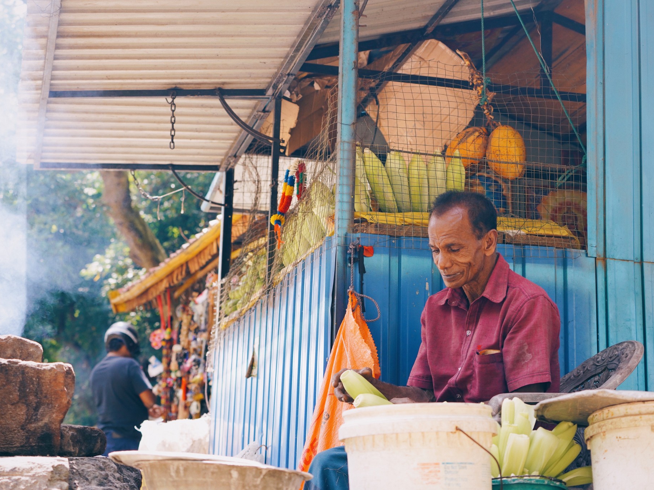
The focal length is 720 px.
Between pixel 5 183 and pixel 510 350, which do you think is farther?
pixel 5 183

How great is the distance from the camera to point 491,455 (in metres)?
2.15

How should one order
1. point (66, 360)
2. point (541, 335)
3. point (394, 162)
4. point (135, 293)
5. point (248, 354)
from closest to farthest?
point (541, 335), point (394, 162), point (248, 354), point (135, 293), point (66, 360)

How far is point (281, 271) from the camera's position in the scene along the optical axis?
5.17 m

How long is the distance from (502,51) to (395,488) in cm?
529

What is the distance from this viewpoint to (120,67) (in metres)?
5.42

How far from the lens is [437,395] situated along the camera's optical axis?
11.4 ft

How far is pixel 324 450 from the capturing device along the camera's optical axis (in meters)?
3.17

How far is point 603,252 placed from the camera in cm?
417

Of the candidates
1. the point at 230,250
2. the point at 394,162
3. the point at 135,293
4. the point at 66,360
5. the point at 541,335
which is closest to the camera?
the point at 541,335

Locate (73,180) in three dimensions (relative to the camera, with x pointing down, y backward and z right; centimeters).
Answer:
(-153, -1731, -602)

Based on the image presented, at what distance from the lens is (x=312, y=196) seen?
4644 millimetres

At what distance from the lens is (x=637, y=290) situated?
4.16m

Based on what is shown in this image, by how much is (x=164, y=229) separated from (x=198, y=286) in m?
5.65

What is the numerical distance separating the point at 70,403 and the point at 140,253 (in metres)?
10.4

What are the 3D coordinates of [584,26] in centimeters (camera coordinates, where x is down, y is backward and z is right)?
(-184, -604, 217)

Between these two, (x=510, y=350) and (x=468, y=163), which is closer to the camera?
(x=510, y=350)

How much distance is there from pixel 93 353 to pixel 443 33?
12924 millimetres

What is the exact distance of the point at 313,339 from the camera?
13.9 ft

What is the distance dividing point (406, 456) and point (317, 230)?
253cm

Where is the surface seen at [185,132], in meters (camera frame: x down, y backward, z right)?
(-1.05, -6.71, -1.31)

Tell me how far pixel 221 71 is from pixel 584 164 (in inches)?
110

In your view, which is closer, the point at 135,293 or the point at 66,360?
the point at 135,293
